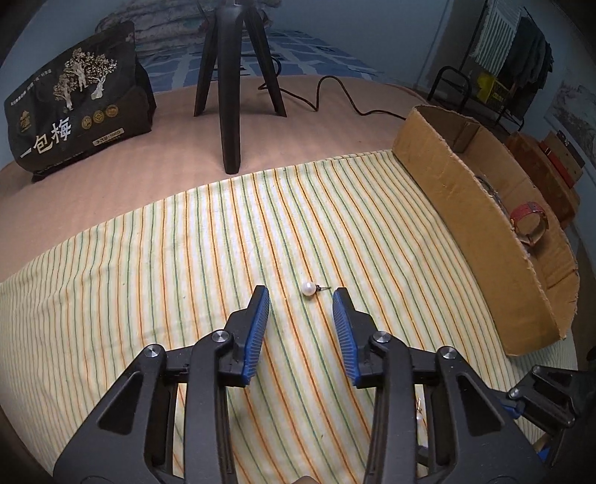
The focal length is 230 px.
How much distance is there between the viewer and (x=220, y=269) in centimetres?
13.9

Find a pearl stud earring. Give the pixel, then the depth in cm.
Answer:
(308, 289), 13.5 cm

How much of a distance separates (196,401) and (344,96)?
39.6cm

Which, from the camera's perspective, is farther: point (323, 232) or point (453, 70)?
point (453, 70)

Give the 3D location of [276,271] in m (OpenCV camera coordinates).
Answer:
(-0.014, 0.023, 0.144)

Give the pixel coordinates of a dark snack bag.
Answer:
[78, 112]

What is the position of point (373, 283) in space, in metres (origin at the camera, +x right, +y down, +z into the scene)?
(0.050, 0.032, 0.147)

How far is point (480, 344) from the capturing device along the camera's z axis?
126 millimetres

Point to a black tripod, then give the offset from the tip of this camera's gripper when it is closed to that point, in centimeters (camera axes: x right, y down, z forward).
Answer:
(231, 93), offset (-5.6, -15.4, 3.1)

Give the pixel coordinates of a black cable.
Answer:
(345, 91)

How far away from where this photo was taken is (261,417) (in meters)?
0.094

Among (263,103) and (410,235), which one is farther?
(263,103)

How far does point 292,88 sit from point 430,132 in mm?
238

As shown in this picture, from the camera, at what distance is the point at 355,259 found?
0.155 m

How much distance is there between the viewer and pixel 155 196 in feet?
0.548

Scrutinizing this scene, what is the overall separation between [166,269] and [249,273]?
2.21 inches

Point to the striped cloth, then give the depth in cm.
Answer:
(149,268), 13.0 cm

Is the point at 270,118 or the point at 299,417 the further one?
the point at 270,118

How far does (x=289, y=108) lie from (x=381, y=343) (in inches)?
11.37

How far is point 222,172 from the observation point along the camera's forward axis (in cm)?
19.3

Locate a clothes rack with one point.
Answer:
(514, 56)

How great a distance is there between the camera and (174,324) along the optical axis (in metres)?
0.115

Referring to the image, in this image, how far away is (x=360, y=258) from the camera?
0.156 metres
